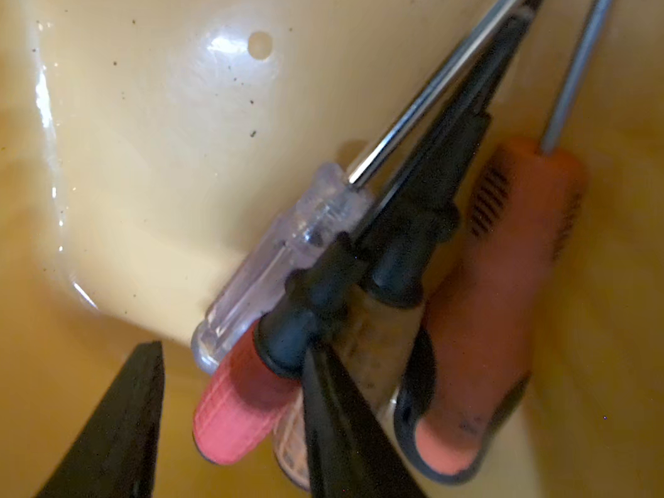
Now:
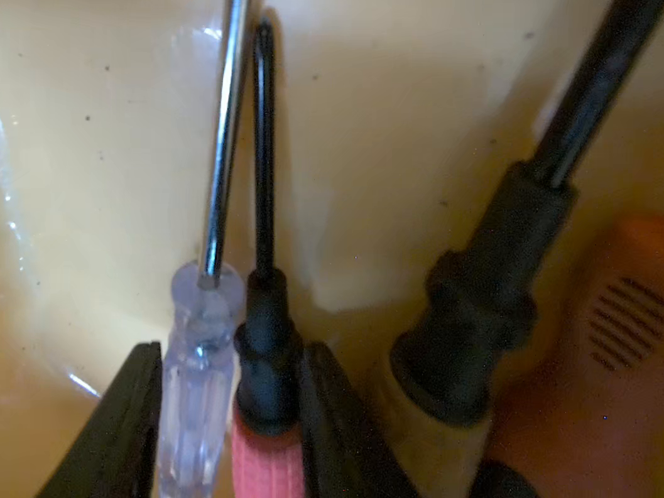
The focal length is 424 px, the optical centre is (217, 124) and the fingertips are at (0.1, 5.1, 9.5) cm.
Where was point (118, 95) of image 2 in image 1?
[141, 43]
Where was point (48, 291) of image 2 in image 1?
[70, 218]
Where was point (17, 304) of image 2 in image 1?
[43, 228]
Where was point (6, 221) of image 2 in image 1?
[40, 153]
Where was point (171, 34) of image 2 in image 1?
out of view
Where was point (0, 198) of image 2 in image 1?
[38, 131]
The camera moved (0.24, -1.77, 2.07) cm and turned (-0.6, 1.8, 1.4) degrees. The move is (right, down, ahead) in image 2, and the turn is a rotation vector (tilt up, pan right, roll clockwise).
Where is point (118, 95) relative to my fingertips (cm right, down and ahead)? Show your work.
In image 1: (141, 43)
Lens distortion: small, but non-square pixels can throw off triangulation
Depth ≈ 9.7 cm
Right of the camera = (x − centre x) × depth ÷ focal length = (118 − 217) × 9.7 ÷ 424 = -2.3 cm
Down from the camera = (y − centre y) × depth ÷ focal length = (95 − 124) × 9.7 ÷ 424 = -0.7 cm
Offset = (right, down, depth) − fingertips = (-2.3, -0.7, 9.7) − (0.1, 5.1, 9.5) = (-2.4, -5.8, 0.2) cm
Is that point where the fingertips would close? no
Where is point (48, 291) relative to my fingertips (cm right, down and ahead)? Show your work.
In image 1: (70, 218)
Lens distortion: small
Without the rotation = (70, 218) rotated by (0.6, -1.8, -1.4) degrees = (58, 218)
Parallax in y = 218 − 291 = -73 px
Pixels from centre = 218 − 124 = 94 px
Depth = (focal length × move down − pixels from centre × move ahead) ÷ parallax = (424 × (-1.77) − 94 × 2.07) ÷ (-73) = (-750.48 − 194.58) ÷ (-73) = -945.06 ÷ (-73) = 12.9 cm
Right of the camera ≈ -5.2 cm
Down from the camera ≈ 4.8 cm
Offset = (right, down, depth) − fingertips = (-5.2, 4.8, 12.9) − (0.1, 5.1, 9.5) = (-5.3, -0.3, 3.4) cm
Is that point where the fingertips would close? no
